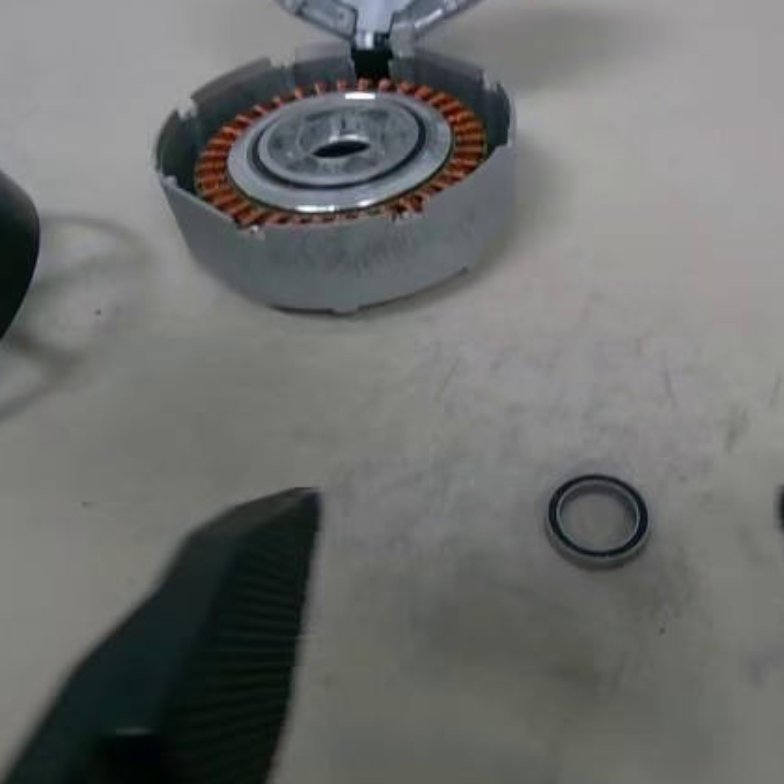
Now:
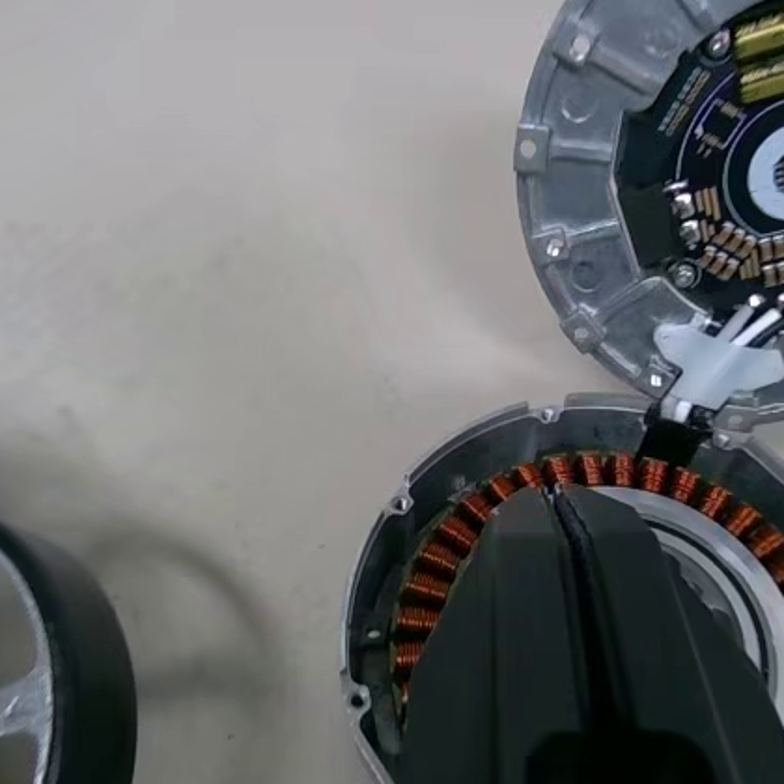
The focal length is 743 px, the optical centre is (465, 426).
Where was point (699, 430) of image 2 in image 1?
[383, 51]
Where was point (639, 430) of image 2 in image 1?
[351, 68]
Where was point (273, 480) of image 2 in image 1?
[130, 177]
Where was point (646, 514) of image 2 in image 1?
[354, 96]
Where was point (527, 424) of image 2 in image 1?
[276, 78]
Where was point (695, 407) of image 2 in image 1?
[375, 35]
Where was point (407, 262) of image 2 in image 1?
[211, 62]
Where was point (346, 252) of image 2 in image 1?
[166, 66]
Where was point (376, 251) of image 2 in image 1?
[188, 61]
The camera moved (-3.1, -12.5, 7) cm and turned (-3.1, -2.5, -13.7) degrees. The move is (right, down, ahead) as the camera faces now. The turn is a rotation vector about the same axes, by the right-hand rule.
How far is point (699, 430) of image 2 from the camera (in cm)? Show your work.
In image 1: (383, 51)
Lens distortion: small
With the camera's turn undone = (383, 51) rotated by (3.1, 2.5, 13.7) degrees = (512, -5)
Shift in y = -5 - 430 = -435 px
Pixels from centre = -5 - 426 = -431 px
Depth = (focal length · move down - pixels from centre · move ahead) / shift = (743 · (-12.5) - (-431) · 7) / (-435) = (-9287.5 - (-3017)) / (-435) = -6270.5 / (-435) = 14.4 cm
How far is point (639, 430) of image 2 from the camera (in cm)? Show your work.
In image 1: (351, 68)
Lens distortion: small
With the camera's turn undone = (351, 68) rotated by (3.1, 2.5, 13.7) degrees = (476, 5)
Shift in y = 5 - 430 = -425 px
Pixels from centre = 5 - 426 = -421 px
Depth = (focal length · move down - pixels from centre · move ahead) / shift = (743 · (-12.5) - (-421) · 7) / (-425) = (-9287.5 - (-2947)) / (-425) = -6340.5 / (-425) = 14.9 cm
